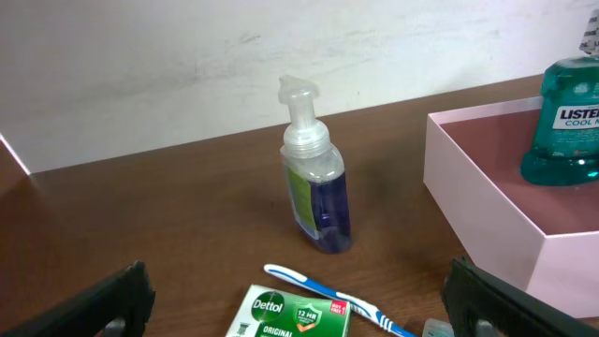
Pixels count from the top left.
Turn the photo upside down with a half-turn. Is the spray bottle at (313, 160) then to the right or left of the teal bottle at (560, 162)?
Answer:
Right
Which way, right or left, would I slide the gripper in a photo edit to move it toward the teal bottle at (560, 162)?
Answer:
Right
